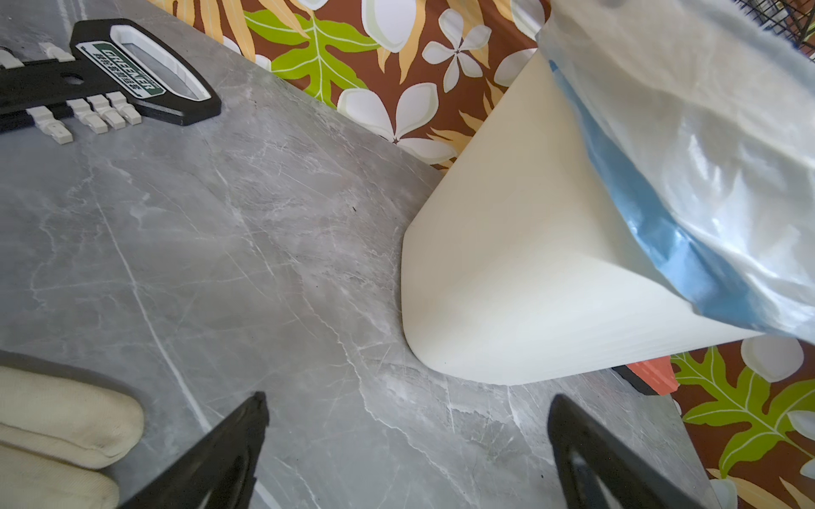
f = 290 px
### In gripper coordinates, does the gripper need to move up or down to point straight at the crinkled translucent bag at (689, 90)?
It's up in the gripper's frame.

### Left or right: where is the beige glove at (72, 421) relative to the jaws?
Hmm, left.

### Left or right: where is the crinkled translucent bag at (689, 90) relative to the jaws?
Hmm, right.

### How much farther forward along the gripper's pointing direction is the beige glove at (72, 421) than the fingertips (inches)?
About 1.6 inches along the axis.

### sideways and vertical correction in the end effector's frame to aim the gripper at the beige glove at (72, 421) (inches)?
Shift 7.4 inches to the left and 2.5 inches down.

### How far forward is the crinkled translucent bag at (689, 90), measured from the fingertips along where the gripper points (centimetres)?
Close to 5.4 centimetres.

